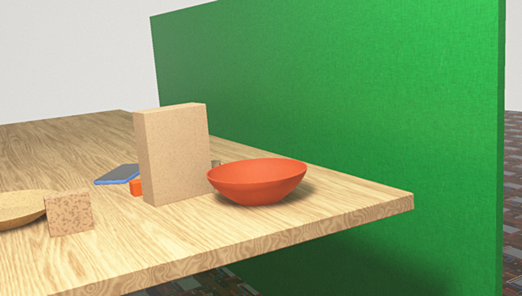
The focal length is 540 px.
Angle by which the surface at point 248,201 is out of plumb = 50°
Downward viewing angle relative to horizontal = 11°
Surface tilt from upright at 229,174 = 39°
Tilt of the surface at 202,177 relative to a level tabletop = 90°
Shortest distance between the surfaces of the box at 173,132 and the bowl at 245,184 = 2 cm
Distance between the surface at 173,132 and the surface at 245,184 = 18 cm
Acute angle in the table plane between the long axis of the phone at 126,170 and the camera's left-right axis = 81°
